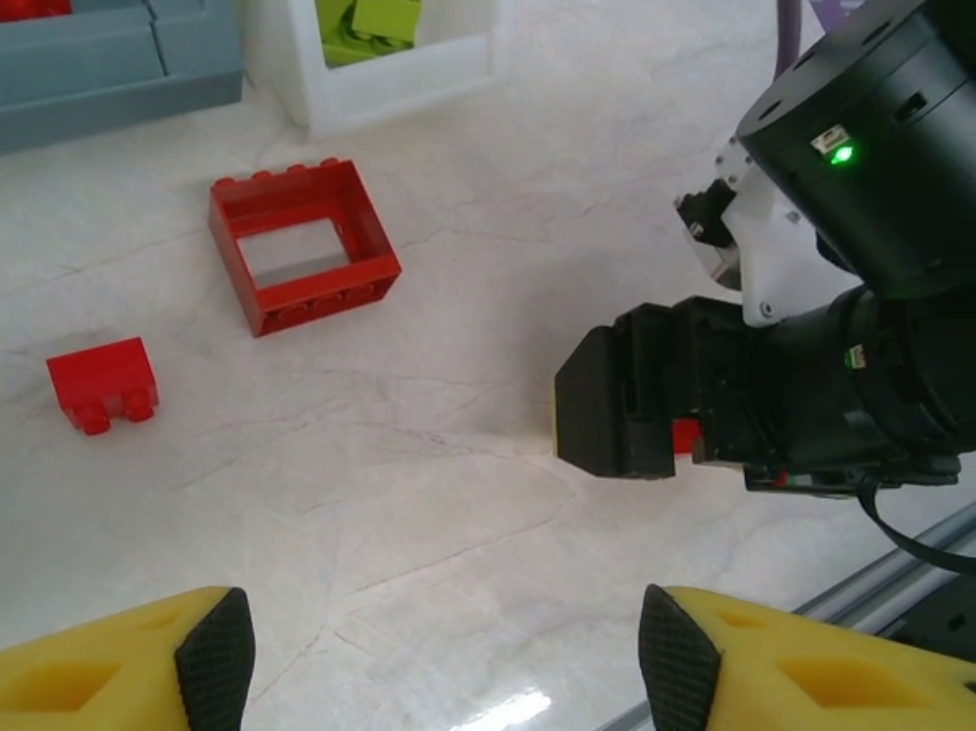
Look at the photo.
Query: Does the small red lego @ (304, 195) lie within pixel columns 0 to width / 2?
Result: yes
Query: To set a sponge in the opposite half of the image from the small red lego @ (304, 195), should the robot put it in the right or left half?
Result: right
